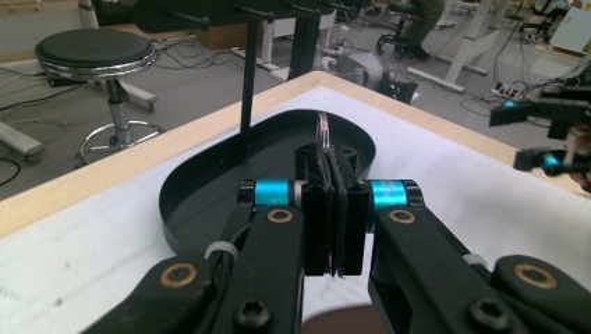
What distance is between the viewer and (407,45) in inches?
115.52

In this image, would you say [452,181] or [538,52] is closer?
[452,181]

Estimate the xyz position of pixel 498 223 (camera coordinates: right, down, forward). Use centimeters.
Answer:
(24.6, 6.9, 36.5)

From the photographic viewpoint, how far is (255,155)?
1.328 feet

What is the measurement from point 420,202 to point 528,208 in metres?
0.41

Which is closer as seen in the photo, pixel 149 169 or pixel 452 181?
pixel 149 169

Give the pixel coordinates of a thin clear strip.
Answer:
(324, 128)

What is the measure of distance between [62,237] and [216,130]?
0.813ft

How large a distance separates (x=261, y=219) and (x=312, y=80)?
0.64 meters

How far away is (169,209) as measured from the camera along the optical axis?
0.30 metres

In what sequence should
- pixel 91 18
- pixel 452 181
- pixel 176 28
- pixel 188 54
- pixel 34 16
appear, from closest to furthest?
pixel 176 28 < pixel 452 181 < pixel 34 16 < pixel 91 18 < pixel 188 54

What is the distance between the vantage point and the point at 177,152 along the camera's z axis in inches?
16.25

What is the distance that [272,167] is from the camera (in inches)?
15.35

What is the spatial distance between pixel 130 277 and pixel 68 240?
7.4 centimetres

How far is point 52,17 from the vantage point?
4.510 ft

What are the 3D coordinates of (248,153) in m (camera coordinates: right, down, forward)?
(-0.062, -0.018, 0.400)

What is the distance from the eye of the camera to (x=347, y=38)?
318.6cm

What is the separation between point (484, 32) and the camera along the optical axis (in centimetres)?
238.5
